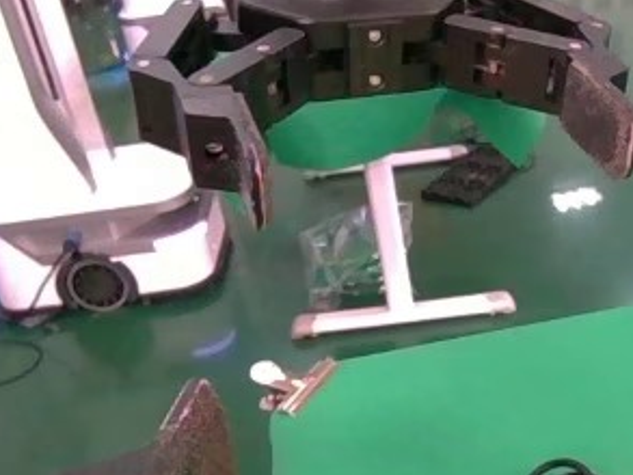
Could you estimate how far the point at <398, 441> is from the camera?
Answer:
71.8cm
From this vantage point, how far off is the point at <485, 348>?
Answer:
80.8cm
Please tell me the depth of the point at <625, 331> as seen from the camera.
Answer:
79.9cm
